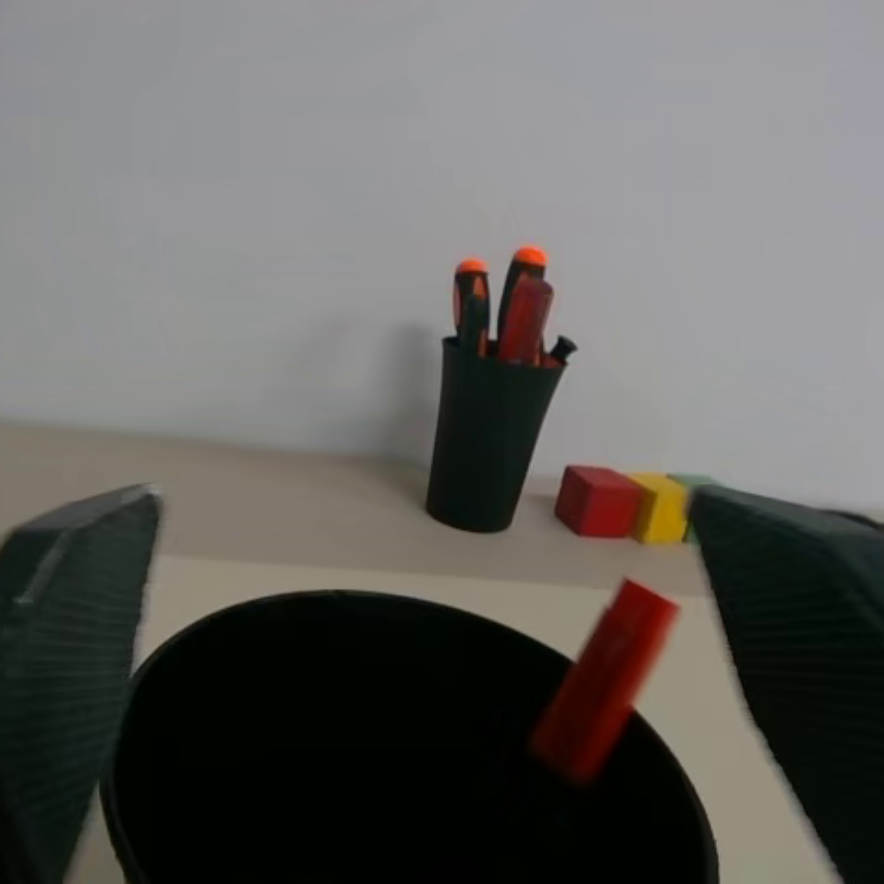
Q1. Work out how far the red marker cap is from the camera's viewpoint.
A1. 12.9 cm

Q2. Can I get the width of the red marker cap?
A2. 1.2 cm

